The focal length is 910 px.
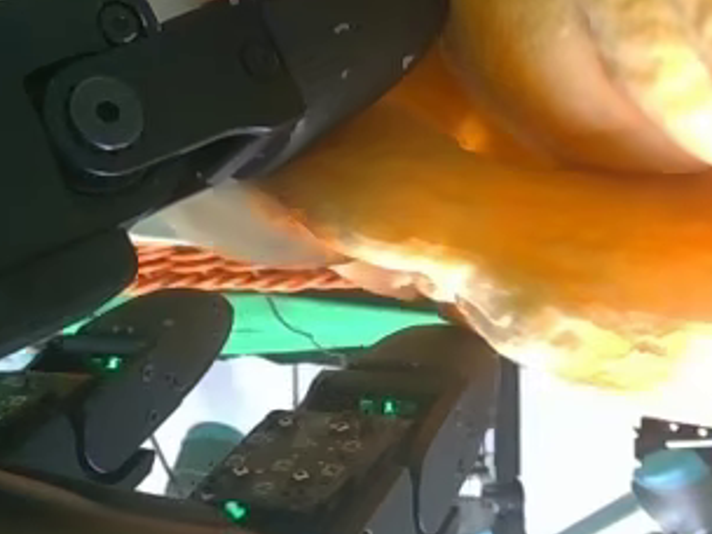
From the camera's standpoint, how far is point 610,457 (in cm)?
198.6

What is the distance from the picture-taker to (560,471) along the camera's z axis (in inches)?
77.76

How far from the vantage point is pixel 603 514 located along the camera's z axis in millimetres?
1633

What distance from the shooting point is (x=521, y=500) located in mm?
889

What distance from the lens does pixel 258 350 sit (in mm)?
1154

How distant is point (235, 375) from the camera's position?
199.2 cm
